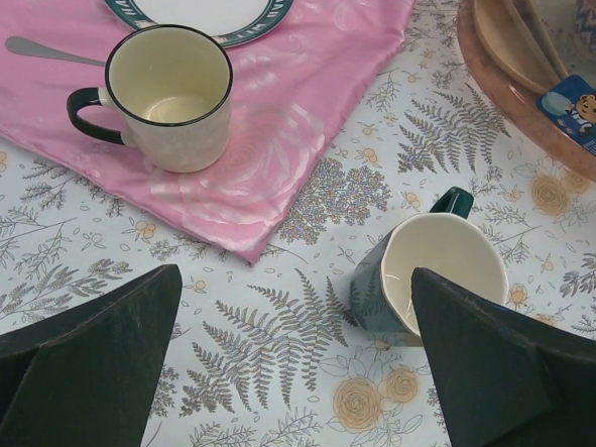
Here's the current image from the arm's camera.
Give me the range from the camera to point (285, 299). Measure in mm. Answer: Point (285, 299) sits about 333 millimetres away.
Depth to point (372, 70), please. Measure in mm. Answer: 392 millimetres, roughly.
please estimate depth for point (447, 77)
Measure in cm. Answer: About 43.6 centimetres.
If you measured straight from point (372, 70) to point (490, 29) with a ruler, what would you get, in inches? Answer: Approximately 6.8 inches.
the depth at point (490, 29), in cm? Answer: Close to 45.0 centimetres.
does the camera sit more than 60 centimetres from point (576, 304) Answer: No.
